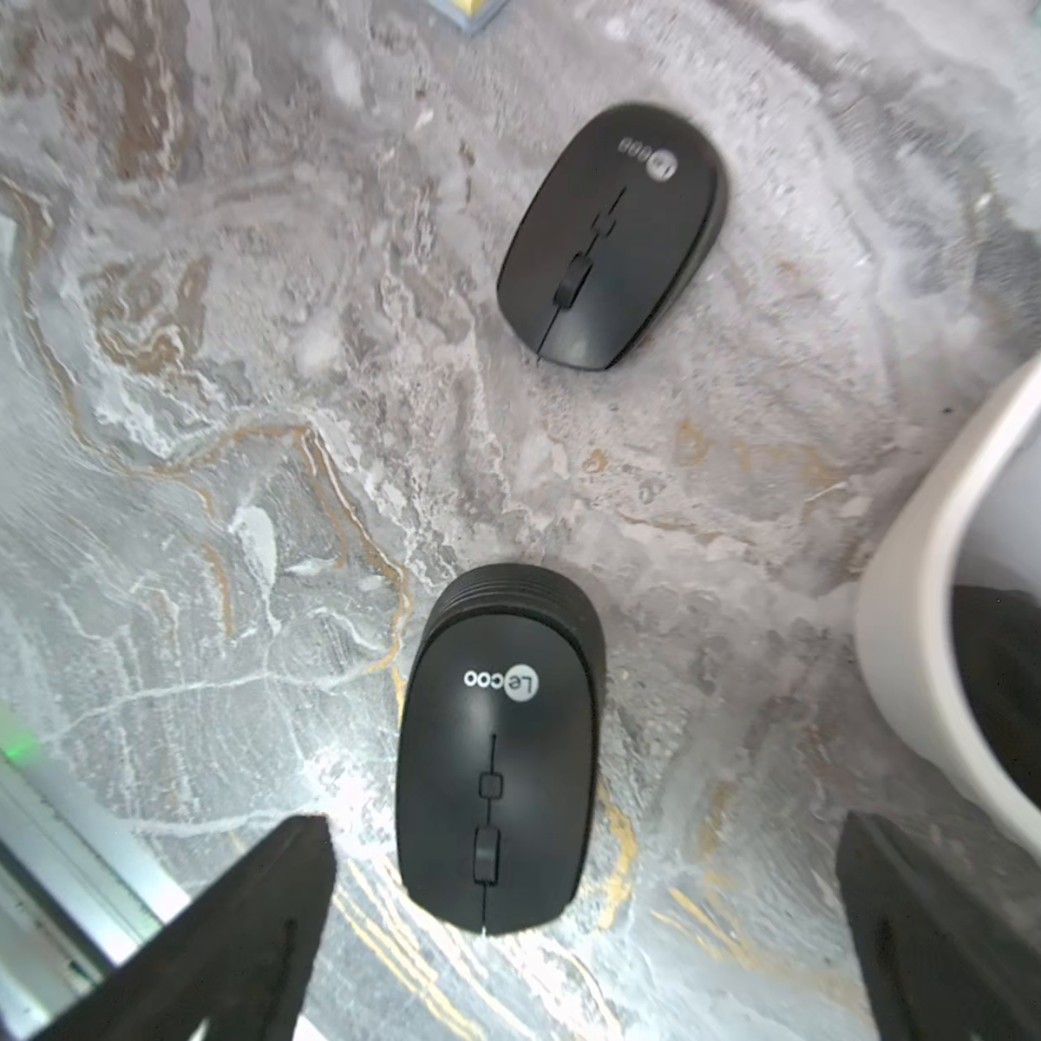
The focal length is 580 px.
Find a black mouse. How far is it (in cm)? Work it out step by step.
Location: (620, 225)
Edge pixels: (535, 351), (688, 122)
Size in the image = √((688 − 535)² + (351 − 122)²) = 275 px
Physical size ≈ 8.9 cm
Distance = focal length × physical size / size in the image = 580 × 8.9 / 275 = 18.8 cm
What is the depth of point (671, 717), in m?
0.189
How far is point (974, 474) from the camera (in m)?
0.133
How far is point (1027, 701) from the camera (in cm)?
13.5
